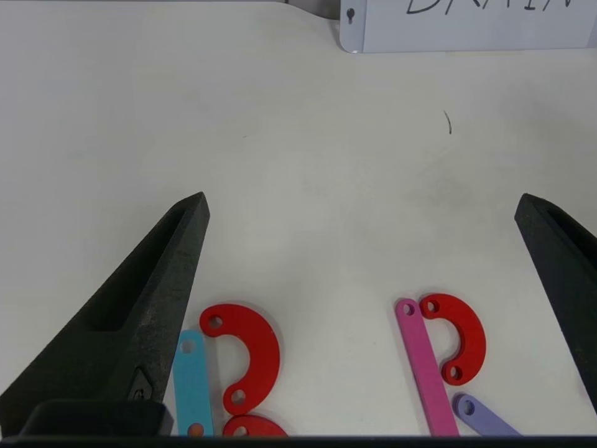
<question>i need the depth for the spot at (404, 337)
Tell me briefly.</question>
<answer>About 29.1 cm from the camera.</answer>
<question>Quick one: depth of the spot at (17, 210)? Tell me briefly.</question>
<answer>Depth: 29.1 cm.</answer>
<question>The spot at (160, 242) or the spot at (154, 89), which one's closer? Tell me briefly.</question>
<answer>The spot at (160, 242) is closest.</answer>
<question>what is distance of the spot at (384, 298) to the camera
Tell me briefly.</question>
<answer>I'd say 30.4 cm.</answer>
<question>Is it the spot at (479, 84) or the spot at (378, 221) that's farther from the camera? Tell me briefly.</question>
<answer>The spot at (479, 84) is deeper.</answer>
<question>I'd like to know the distance between the spot at (378, 221) and the spot at (404, 337). Tell me briefly.</question>
<answer>Around 9.4 cm, point to point.</answer>
<question>Estimate how far the spot at (160, 242) lies from the spot at (384, 298) in the physical scene. Tell me briefly.</question>
<answer>Roughly 23.4 cm in a straight line.</answer>
